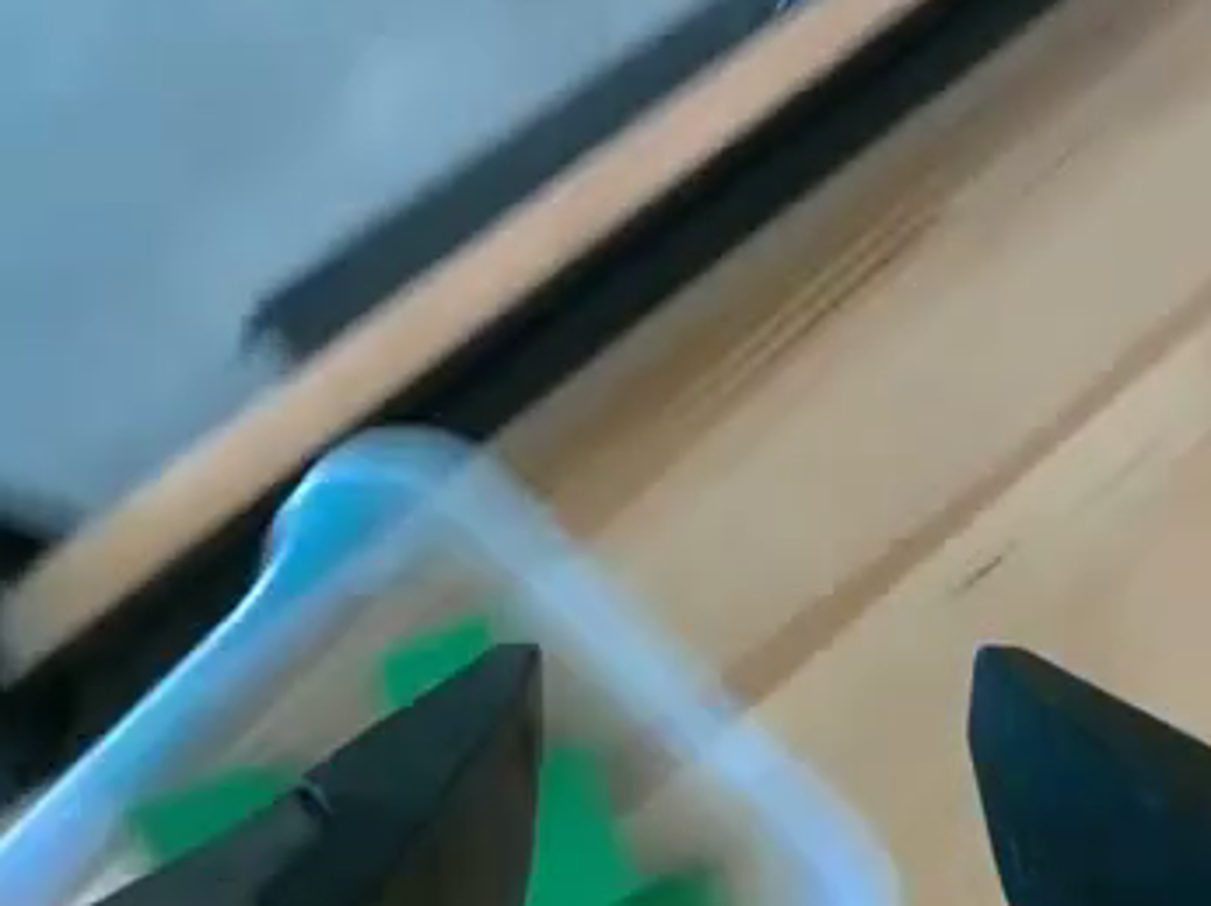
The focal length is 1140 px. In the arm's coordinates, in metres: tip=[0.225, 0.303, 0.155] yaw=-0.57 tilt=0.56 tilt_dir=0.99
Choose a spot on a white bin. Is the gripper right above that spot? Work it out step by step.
White bin: pixel (411, 543)
Going straight down, the gripper lands at: (709, 734)
Gap right in the picture ≈ -0.075 m
Gap up in the picture ≈ 0.047 m
Picture right, in the arm's axes = (cos(yaw), sin(yaw)) = (cos(-0.57), sin(-0.57)) = (0.842, -0.540)
Picture up, in the arm's axes = (-sin(yaw), cos(yaw)) = (0.540, 0.842)
Move = gap right × picture right + gap up × picture up = -0.075 × (0.842, -0.540) + 0.047 × (0.540, 0.842) = (-0.038, 0.080) m
Goal = tip + move = (0.225, 0.303) + (-0.038, 0.080) = (0.187, 0.383) m
Distance to move = √((-0.038)² + 0.080²) = 0.089 m
Lined up (within 0.02 m)? 0.089 ≥ 0.02, so no
